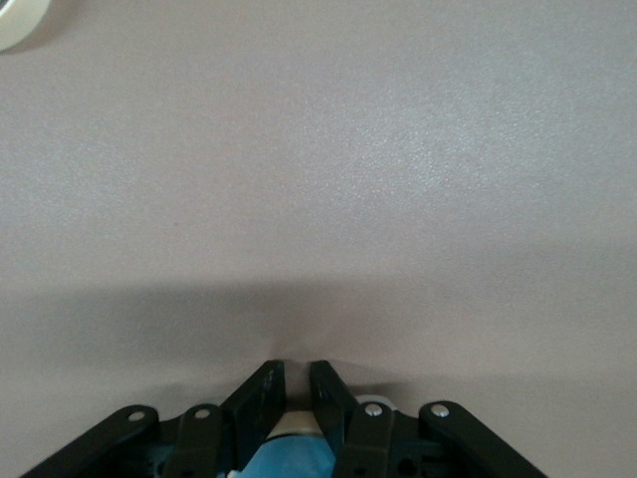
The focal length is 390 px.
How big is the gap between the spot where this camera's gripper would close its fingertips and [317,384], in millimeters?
30

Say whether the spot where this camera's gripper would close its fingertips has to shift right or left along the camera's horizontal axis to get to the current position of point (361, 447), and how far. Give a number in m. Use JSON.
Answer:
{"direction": "right", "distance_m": 0.021}

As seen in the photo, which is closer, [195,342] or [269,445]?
[269,445]

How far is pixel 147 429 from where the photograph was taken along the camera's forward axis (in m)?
0.101

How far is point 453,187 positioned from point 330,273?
0.058 m

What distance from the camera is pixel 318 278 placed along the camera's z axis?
5.94 inches

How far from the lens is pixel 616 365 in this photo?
0.483 feet

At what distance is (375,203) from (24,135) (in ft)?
0.472

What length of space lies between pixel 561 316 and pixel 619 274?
0.088 ft

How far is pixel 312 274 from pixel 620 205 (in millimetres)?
121

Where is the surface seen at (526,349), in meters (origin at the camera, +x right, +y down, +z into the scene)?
(0.080, 0.042, 0.148)

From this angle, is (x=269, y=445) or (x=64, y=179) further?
(x=64, y=179)

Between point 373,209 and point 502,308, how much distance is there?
0.063 m

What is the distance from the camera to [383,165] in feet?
0.488

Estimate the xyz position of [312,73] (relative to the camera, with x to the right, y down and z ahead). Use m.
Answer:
(-0.003, -0.065, 0.149)

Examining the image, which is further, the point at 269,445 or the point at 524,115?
the point at 524,115

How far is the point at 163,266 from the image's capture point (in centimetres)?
15.3

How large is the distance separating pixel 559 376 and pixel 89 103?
21.5cm

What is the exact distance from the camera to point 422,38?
0.481ft

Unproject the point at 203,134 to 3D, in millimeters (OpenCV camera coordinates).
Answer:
(-46, -42, 151)

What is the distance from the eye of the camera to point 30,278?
15.6cm

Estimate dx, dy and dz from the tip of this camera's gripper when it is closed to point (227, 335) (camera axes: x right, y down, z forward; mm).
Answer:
(-26, -22, -11)

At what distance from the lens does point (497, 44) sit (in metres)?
0.146

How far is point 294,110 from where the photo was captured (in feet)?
0.490
